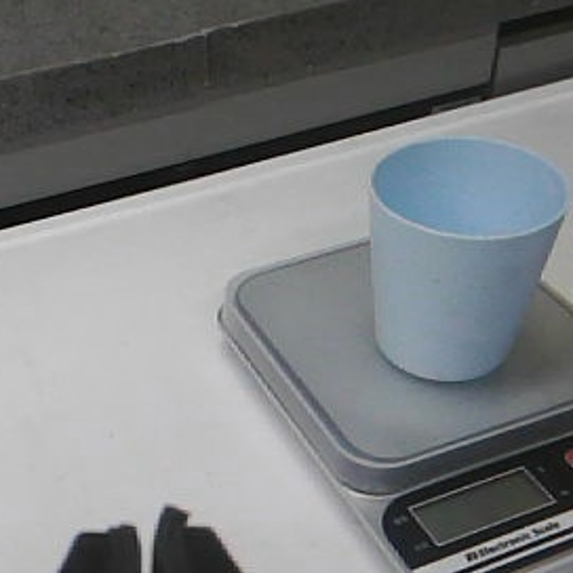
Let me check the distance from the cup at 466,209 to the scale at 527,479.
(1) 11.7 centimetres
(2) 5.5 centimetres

(1)

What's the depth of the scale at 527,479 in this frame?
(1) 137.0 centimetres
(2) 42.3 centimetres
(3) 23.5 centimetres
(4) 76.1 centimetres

(2)

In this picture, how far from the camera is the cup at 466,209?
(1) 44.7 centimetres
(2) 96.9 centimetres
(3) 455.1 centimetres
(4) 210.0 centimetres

(1)

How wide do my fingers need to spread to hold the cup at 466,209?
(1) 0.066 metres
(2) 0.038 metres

(1)

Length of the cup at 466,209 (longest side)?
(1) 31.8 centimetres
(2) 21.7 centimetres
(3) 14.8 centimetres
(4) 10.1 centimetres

(4)

